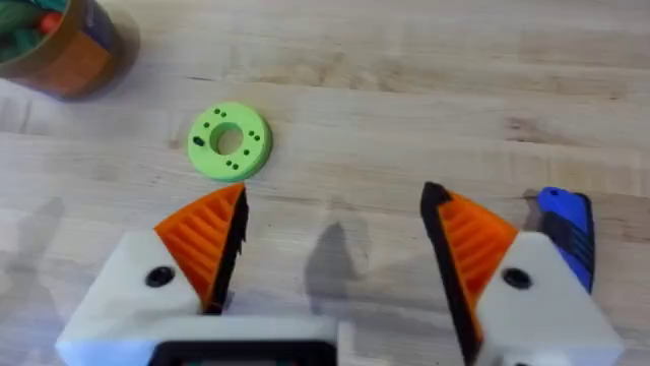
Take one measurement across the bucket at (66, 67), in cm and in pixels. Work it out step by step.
Physical size ≈ 10.8 cm
Edge pixels: (37, 89), (110, 21)
Size in pixels = √((110 - 37)² + (89 - 21)²) = 100 px
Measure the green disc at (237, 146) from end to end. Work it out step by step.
Physical size ≈ 9.0 cm
Edge pixels: (193, 124), (265, 160)
Size in pixels = √((265 - 193)² + (160 - 124)²) = 80 px
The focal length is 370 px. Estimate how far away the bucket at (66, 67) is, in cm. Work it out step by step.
Distance from the camera = focal length × physical size / size in pixels = 370 × 10.8 / 100 = 40.0 cm
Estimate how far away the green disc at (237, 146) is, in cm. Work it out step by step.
Distance from the camera = focal length × physical size / size in pixels = 370 × 9.0 / 80 = 41.6 cm
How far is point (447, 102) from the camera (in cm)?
40.3
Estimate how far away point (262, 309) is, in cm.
37.2
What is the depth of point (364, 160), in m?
0.397
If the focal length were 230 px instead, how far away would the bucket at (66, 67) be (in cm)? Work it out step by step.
Distance from the camera = focal length × physical size / size in pixels = 230 × 10.8 / 100 = 24.8 cm
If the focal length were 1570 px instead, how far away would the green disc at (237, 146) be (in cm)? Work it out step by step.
Distance from the camera = focal length × physical size / size in pixels = 1570 × 9.0 / 80 = 176.6 cm
